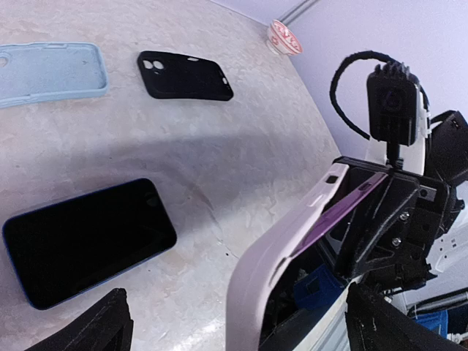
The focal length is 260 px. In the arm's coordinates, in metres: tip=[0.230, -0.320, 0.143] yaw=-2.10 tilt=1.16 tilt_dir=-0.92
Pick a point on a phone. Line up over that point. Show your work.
Phone: at (72, 244)
Going straight down, the gripper lands at: (127, 306)
Error right in the image ≈ -0.055 m
Error up in the image ≈ 0.039 m
Image right, in the arm's axes = (cos(yaw), sin(yaw)) = (cos(-2.10), sin(-2.10)) = (-0.505, -0.863)
Image up, in the arm's axes = (-sin(yaw), cos(yaw)) = (0.863, -0.505)
Move = error right × image right + error up × image up = -0.055 × (-0.505, -0.863) + 0.039 × (0.863, -0.505) = (0.061, 0.028) m
Goal = tip + move = (0.230, -0.320) + (0.061, 0.028) = (0.291, -0.292) m
Distance to move = √(0.061² + 0.028²) = 0.067 m
Already lined up (within 0.02 m)? 0.067 ≥ 0.02, so no
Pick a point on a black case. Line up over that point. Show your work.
Black case: at (186, 77)
Going straight down, the gripper lands at: (127, 306)
Error right in the image ≈ 0.020 m
Error up in the image ≈ 0.290 m
Image right, in the arm's axes = (cos(yaw), sin(yaw)) = (cos(-2.10), sin(-2.10)) = (-0.505, -0.863)
Image up, in the arm's axes = (-sin(yaw), cos(yaw)) = (0.863, -0.505)
Move = error right × image right + error up × image up = 0.020 × (-0.505, -0.863) + 0.290 × (0.863, -0.505) = (0.240, -0.164) m
Goal = tip + move = (0.230, -0.320) + (0.240, -0.164) = (0.470, -0.484) m
Distance to move = √(0.240² + (-0.164)²) = 0.291 m
Already lined up (within 0.02 m)? 0.291 ≥ 0.02, so no
